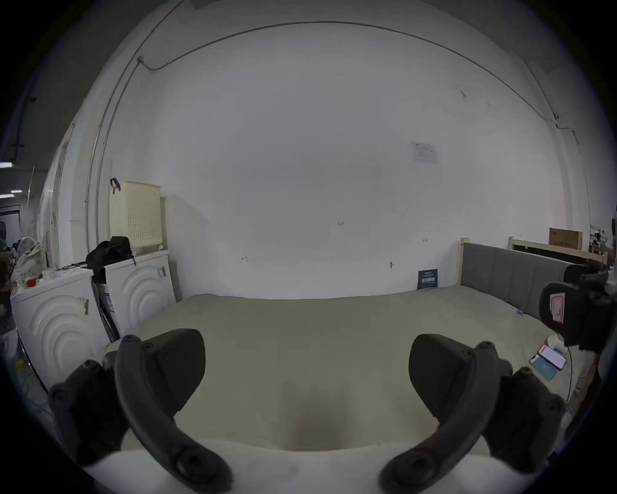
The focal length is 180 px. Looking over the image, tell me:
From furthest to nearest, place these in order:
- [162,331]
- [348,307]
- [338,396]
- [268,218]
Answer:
1. [268,218]
2. [348,307]
3. [162,331]
4. [338,396]

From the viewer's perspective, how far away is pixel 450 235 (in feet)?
3.57

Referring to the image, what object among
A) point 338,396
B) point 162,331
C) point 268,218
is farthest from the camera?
point 268,218

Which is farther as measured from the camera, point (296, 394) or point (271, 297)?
point (271, 297)

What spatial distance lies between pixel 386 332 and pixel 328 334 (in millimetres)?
240

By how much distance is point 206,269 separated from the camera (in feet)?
3.89

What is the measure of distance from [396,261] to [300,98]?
1.31 m

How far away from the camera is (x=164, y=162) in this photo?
1097mm

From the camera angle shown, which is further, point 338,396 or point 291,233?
point 291,233

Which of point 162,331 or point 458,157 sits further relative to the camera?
point 458,157

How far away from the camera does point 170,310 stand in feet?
2.77

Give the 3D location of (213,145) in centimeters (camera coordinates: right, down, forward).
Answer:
(-68.6, -73.8, 106.8)

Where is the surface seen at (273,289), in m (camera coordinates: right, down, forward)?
(-0.236, 0.275, 1.171)

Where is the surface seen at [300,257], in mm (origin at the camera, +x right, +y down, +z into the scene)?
(-53, 60, 1142)

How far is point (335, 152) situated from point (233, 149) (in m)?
0.69

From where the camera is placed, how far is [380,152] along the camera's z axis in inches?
41.22

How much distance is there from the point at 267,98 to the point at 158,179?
3.608ft

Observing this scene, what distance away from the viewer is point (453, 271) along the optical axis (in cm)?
111.3

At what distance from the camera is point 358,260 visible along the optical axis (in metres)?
1.13

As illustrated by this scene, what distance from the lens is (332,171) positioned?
1074 millimetres

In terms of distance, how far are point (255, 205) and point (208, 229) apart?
391mm

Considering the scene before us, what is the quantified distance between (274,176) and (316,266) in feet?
2.06

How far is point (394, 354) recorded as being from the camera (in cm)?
51.2
